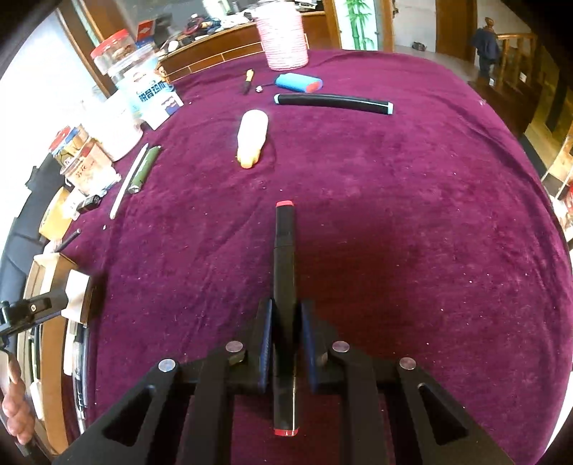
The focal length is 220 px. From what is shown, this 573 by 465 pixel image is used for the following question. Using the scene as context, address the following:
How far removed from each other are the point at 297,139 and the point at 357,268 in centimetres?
14.5

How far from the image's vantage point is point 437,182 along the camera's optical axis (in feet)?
0.490

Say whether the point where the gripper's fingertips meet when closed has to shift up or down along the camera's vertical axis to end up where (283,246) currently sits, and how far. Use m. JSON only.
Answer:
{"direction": "up", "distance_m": 0.036}

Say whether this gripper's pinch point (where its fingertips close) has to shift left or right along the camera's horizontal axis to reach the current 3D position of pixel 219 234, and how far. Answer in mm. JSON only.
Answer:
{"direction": "left", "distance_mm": 52}

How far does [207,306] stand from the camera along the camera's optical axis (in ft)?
0.476

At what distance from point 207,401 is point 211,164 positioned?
21.9 centimetres

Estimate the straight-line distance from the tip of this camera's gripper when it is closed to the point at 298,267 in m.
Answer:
0.029

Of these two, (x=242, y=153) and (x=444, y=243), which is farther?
(x=242, y=153)

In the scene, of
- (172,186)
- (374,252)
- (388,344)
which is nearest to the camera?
(388,344)

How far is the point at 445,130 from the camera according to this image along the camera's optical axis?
17.4 cm

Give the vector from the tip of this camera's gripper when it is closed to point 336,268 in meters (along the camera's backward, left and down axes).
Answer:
(-0.010, -0.033, -0.022)

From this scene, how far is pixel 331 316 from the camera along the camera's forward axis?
126 millimetres

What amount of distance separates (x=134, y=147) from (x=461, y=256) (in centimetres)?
47.8

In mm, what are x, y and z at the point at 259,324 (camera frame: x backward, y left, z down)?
(-90, 10, 34)

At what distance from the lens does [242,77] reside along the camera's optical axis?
334 millimetres

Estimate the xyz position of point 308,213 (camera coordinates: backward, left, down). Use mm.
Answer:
(-161, -19, -24)

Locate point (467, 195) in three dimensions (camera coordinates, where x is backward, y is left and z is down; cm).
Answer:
(-13.7, -16.0, -4.5)

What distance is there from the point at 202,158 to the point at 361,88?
0.235 metres

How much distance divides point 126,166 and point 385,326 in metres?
0.404

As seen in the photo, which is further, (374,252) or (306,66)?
(306,66)

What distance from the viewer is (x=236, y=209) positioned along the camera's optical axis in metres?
0.178

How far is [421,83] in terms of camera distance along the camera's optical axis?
0.228m

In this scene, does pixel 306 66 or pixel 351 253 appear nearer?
pixel 351 253

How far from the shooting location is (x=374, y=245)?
0.459 feet

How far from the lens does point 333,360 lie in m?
0.069

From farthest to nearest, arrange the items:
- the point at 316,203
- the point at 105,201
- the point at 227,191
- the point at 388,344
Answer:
the point at 105,201 → the point at 227,191 → the point at 316,203 → the point at 388,344

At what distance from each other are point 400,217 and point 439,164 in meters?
0.083
